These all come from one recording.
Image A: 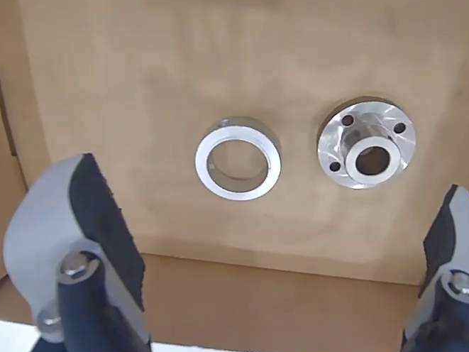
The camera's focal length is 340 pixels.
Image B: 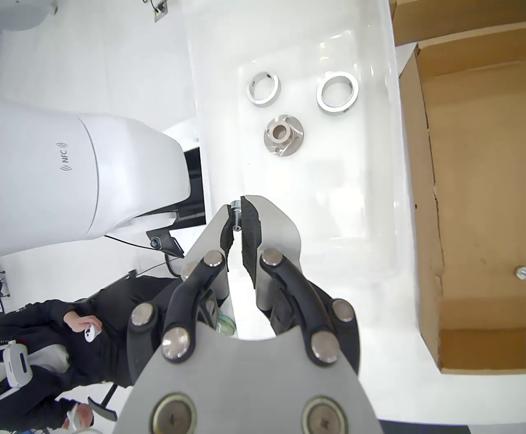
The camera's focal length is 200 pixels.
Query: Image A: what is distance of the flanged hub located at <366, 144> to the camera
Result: 17.7 centimeters
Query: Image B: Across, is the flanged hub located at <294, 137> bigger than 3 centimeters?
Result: yes
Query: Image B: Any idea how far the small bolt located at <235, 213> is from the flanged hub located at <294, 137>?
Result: 17.8 centimeters
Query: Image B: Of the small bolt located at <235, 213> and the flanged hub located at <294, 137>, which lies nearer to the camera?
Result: the small bolt
